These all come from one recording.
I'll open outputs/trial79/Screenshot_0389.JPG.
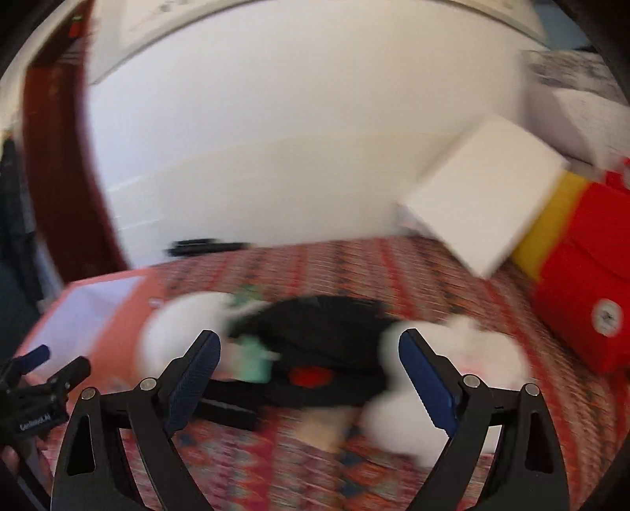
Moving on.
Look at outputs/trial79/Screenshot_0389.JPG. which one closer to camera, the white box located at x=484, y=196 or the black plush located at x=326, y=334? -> black plush
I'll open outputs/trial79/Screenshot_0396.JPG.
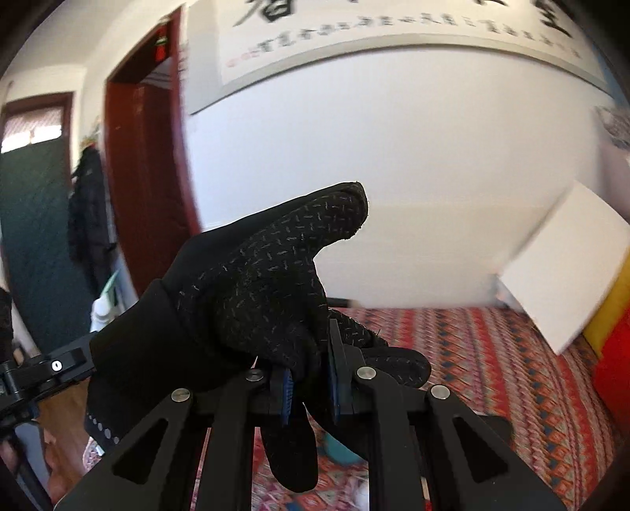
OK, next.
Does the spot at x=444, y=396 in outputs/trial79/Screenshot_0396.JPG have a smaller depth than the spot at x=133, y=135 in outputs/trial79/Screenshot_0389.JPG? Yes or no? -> Yes
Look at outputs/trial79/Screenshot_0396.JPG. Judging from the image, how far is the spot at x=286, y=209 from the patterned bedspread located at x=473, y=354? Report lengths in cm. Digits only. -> 60.5
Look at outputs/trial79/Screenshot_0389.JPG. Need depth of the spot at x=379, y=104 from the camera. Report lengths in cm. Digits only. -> 56.5
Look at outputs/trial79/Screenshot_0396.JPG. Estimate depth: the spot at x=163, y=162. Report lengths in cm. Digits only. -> 159.5
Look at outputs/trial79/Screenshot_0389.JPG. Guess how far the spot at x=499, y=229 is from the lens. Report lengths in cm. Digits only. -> 46.0
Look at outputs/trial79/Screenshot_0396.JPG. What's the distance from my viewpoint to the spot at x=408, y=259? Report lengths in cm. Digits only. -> 77.3
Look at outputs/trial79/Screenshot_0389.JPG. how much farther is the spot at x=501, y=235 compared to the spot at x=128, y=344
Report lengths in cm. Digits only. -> 14.6
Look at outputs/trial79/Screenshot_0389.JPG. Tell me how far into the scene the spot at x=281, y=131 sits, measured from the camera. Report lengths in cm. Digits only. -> 62.4
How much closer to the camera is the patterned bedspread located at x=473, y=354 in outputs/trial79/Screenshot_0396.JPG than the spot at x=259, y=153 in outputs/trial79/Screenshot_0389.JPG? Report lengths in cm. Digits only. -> 18.9
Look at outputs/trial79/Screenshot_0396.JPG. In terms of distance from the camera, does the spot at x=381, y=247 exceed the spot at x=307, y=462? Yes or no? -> Yes
